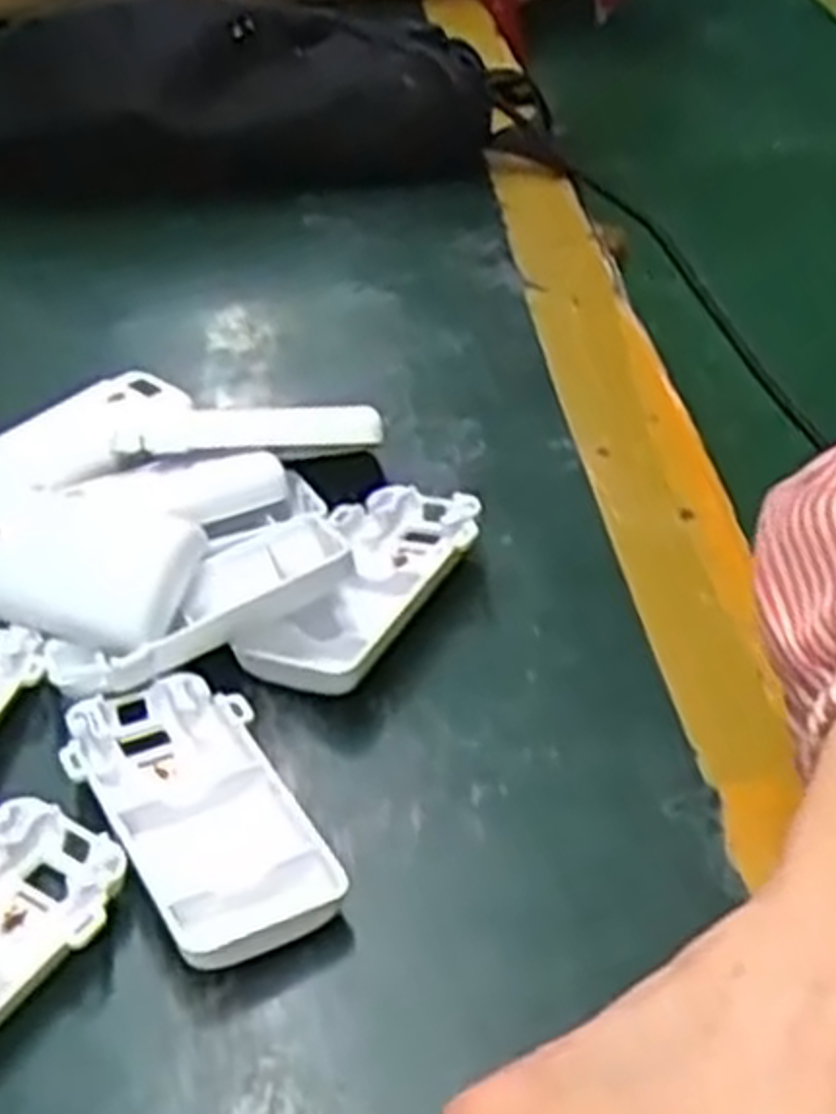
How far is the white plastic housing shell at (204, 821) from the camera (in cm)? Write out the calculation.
Edges: (128, 693), (277, 949)
Actual size ≈ 7.9 cm
Size in pixels = √((277 − 128)² + (949 − 693)²) = 296 px
Focal length ≈ 1400 px
Depth = focal length × actual size / size in pixels = 1400 × 7.9 / 296 = 37.4 cm
